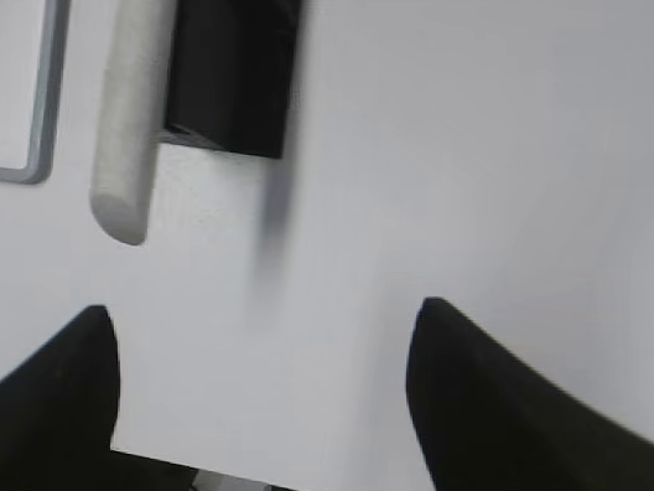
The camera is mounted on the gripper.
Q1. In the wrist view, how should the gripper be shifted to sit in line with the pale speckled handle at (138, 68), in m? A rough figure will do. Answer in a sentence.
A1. Go 0.04 m to the left and 0.04 m up.

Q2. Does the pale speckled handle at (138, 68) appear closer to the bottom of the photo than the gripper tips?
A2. No.

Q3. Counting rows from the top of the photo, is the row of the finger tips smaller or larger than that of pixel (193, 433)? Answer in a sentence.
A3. The row number is smaller for the finger tips.

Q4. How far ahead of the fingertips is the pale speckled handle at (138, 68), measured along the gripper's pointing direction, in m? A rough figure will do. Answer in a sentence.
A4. I'd say 0.11 m.

